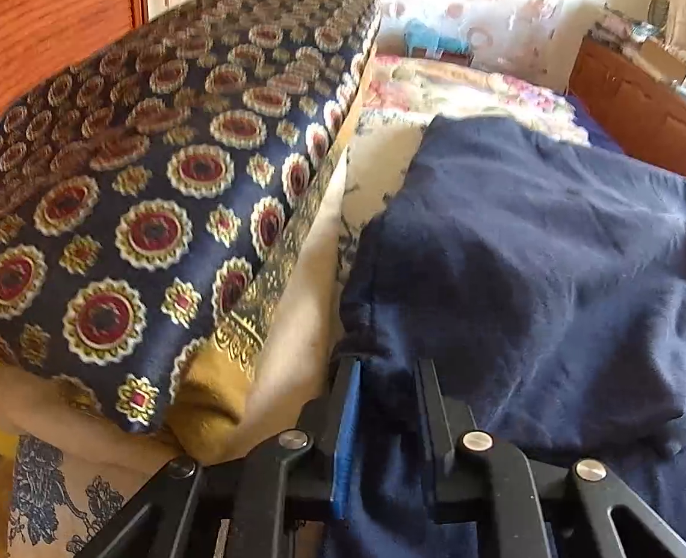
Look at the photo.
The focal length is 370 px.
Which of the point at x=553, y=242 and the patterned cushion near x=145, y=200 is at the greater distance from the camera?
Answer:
That would be the point at x=553, y=242.
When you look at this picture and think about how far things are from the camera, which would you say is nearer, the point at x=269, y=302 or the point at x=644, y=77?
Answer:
The point at x=269, y=302 is nearer the lens.
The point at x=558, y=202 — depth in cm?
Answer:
16.6 centimetres.
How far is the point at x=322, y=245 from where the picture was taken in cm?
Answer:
That's 15.5 centimetres.
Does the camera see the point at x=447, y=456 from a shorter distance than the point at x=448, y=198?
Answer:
yes
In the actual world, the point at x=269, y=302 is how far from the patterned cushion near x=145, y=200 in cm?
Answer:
It's about 5.0 centimetres.
